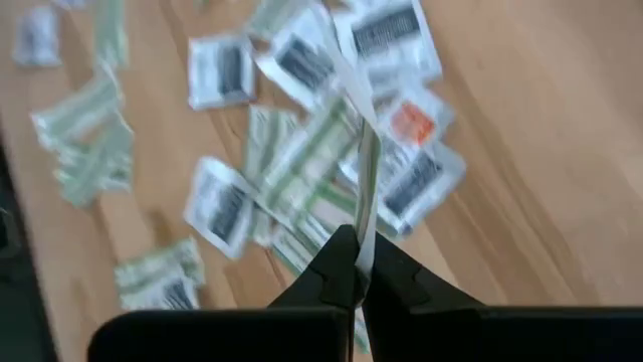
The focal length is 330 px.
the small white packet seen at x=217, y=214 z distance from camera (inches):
8.4
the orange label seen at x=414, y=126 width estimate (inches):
0.8
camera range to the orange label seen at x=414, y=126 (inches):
6.8
